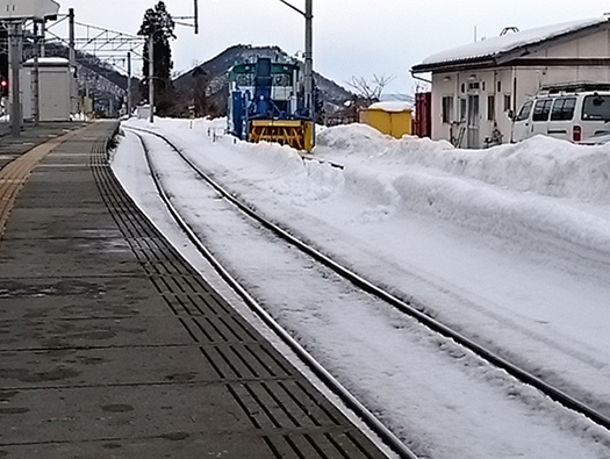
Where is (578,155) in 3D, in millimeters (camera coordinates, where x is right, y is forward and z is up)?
(4042, 17943, 1101)

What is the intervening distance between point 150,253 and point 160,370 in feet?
19.2

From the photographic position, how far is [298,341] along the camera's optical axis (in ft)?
28.7

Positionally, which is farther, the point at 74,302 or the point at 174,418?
the point at 74,302

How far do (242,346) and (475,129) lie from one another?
33.4 meters

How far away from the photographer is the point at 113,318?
937 centimetres

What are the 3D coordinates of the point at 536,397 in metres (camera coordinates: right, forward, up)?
(1.30, 6.84, -0.95)

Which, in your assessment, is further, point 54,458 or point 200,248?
point 200,248

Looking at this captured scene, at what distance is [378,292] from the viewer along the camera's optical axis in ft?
35.1

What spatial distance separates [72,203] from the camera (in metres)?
19.0

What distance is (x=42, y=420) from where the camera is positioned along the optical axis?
641 cm

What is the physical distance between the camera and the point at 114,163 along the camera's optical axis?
1341 inches

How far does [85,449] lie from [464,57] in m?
37.9

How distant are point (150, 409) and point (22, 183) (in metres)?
17.4

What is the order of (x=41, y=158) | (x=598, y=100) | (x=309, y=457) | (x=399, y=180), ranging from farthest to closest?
(x=41, y=158) > (x=598, y=100) > (x=399, y=180) > (x=309, y=457)

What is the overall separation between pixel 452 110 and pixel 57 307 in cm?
3576

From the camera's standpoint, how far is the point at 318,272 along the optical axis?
1228 centimetres

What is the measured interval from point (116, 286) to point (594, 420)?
222 inches

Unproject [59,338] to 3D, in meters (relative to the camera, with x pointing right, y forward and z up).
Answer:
(-1.66, 8.58, -0.74)

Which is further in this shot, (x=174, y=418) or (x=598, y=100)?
(x=598, y=100)

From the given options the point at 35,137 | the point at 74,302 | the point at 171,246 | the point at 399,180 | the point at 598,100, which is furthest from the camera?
the point at 35,137

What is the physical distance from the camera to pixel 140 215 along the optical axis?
17747 millimetres

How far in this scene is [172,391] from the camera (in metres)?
7.05
